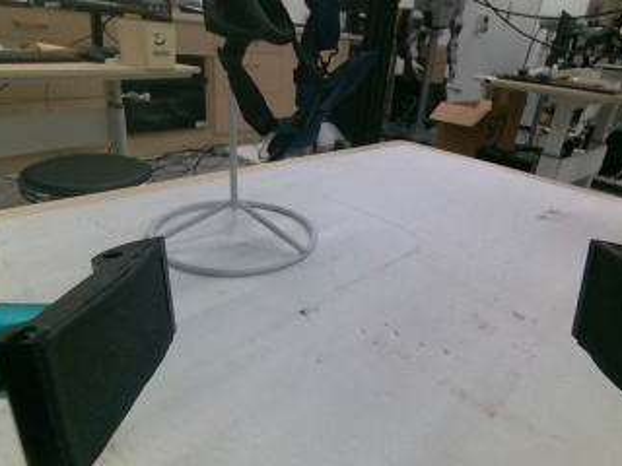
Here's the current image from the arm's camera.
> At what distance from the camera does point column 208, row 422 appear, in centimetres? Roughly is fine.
19 cm
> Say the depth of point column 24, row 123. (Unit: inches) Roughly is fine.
64 in
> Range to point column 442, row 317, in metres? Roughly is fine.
0.27 m
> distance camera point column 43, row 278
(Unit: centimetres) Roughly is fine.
28 cm
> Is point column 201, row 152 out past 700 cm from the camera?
No
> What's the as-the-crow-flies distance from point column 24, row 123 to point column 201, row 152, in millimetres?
1315 mm
